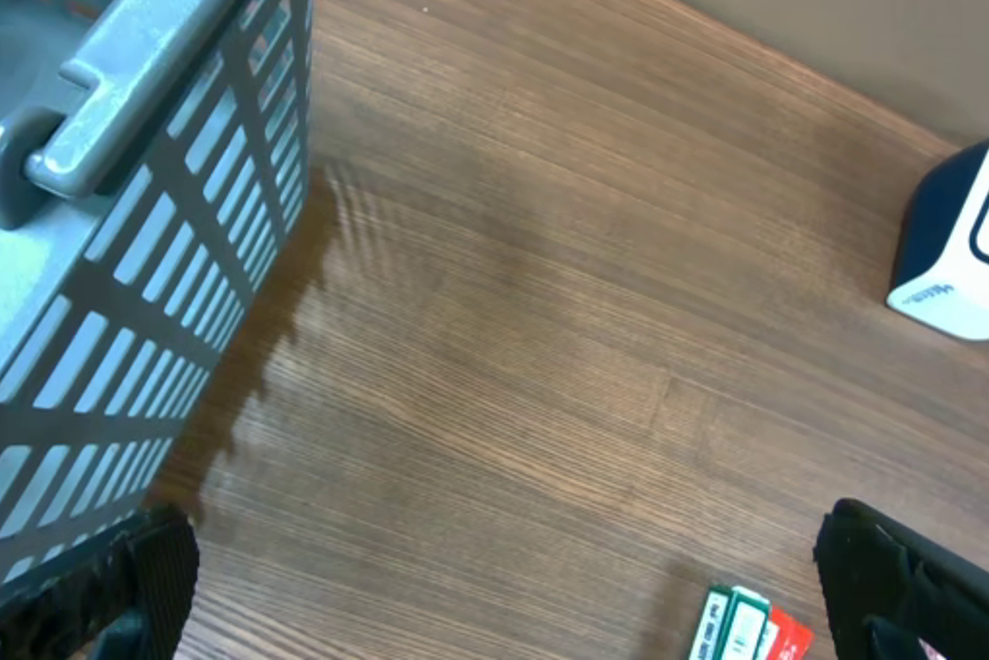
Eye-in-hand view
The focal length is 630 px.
[request] How far does the basket at (120, 254) sit to either side of the jaws (inches)? Use a full sentence.
[reply] The off-center distance of the basket at (120, 254) from the gripper centerline is 4 inches to the left.
[request] In the direction the gripper is pointing, how far off is the basket at (120, 254) (inches)? Use a full sentence.
[reply] Counting only the direction the gripper points, the basket at (120, 254) is ahead of the jaw tips by 3 inches.
